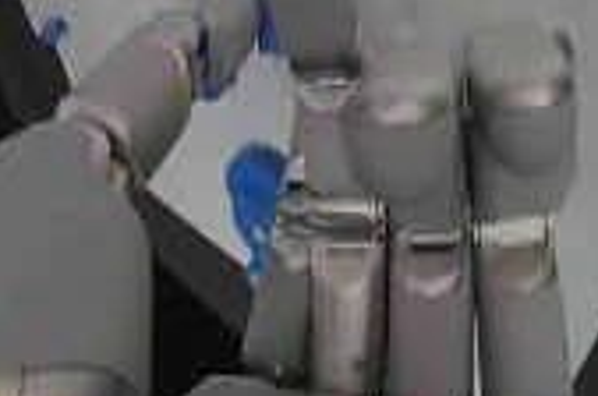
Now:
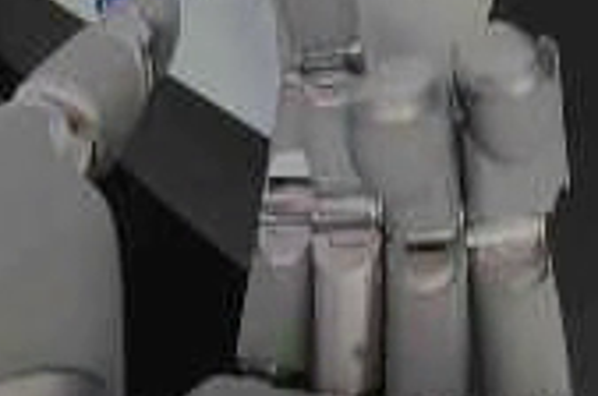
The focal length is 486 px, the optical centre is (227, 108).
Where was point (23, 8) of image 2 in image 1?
[144, 200]
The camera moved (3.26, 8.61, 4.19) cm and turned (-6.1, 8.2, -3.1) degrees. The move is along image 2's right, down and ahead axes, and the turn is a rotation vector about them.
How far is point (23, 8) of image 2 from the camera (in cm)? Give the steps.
In image 1: (144, 200)
Lens distortion: too large to triangulate
Depth ≈ 39.7 cm
